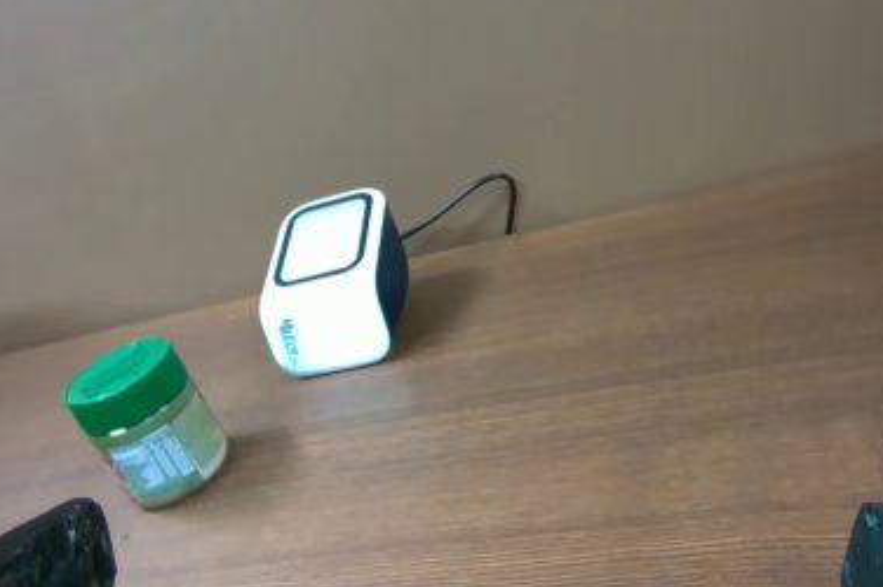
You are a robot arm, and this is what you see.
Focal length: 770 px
Input: Compared with the green-lidded jar, is the white barcode scanner further right or left in the photo?
Output: Right.
Input: Can you tell me if the white barcode scanner is too wide for a gripper that opens to 0.17 m? Answer yes or no.
Output: No.
Input: In the image, should the green-lidded jar move up or down to reach the white barcode scanner?
Output: Up.
